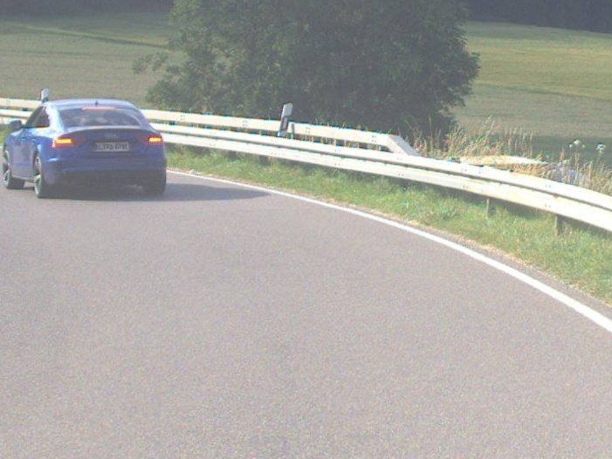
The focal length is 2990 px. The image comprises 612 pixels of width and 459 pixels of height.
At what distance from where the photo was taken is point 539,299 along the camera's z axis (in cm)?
2296

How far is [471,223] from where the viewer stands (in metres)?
33.3

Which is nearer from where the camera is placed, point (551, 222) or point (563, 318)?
point (563, 318)

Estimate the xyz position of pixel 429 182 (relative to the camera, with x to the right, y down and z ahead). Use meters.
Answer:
(1.64, -0.61, 39.52)

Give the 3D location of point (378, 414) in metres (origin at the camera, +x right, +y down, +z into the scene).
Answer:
(0.37, 0.93, 15.08)

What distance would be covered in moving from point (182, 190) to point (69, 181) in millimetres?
3708

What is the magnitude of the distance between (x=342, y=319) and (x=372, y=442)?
7.54 meters

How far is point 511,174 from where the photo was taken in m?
33.4

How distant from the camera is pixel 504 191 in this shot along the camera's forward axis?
35.7 metres

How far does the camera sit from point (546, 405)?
15473 millimetres

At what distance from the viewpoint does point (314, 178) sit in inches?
1728

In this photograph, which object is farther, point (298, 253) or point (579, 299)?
point (298, 253)

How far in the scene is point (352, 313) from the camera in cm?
2203

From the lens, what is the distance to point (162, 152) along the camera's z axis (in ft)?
136

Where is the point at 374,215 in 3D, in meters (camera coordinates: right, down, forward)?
(0.81, -0.16, 35.24)

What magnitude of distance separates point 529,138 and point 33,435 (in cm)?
2021

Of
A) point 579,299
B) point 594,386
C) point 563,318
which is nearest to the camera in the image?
point 594,386

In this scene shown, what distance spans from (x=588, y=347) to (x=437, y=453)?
5.45m

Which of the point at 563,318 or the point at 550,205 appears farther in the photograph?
the point at 550,205

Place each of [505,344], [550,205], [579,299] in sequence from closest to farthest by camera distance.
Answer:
[505,344] → [579,299] → [550,205]

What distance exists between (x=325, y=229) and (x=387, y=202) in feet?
18.0

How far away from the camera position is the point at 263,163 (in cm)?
4797

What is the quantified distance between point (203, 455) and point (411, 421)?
5.17ft
